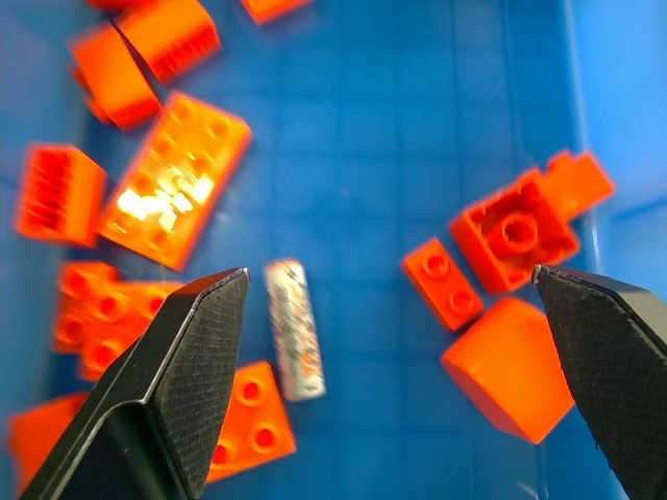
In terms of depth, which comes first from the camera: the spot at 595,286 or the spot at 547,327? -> spot at 595,286
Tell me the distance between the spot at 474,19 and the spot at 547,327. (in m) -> 0.140
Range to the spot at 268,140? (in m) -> 0.165
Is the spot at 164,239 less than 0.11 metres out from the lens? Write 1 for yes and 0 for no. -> 0
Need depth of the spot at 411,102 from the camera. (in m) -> 0.173
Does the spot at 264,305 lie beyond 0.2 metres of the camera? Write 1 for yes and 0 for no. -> 0
